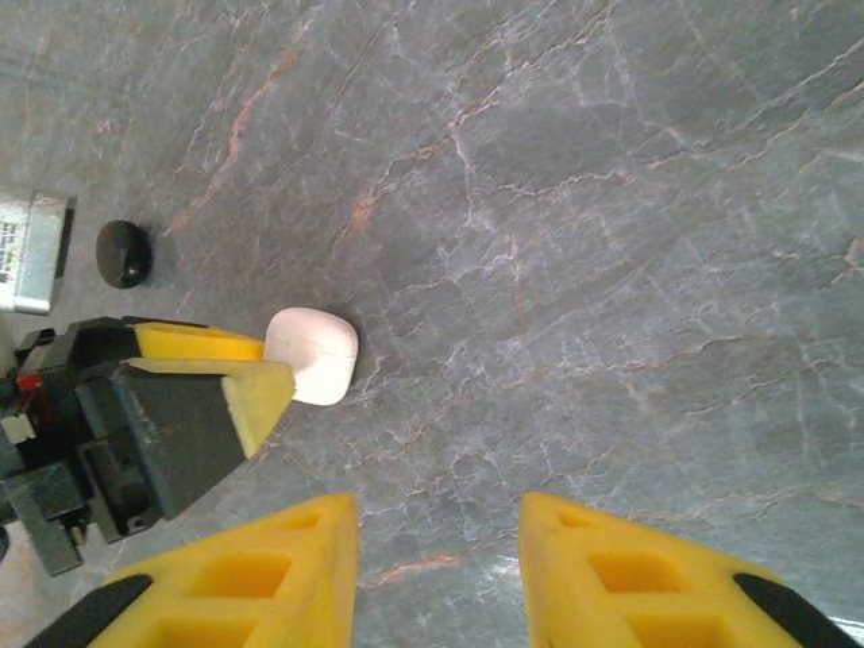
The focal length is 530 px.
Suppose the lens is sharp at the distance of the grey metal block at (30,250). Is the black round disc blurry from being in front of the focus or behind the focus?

behind the focus

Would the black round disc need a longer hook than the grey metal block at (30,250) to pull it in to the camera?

yes

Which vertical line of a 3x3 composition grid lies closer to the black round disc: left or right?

left

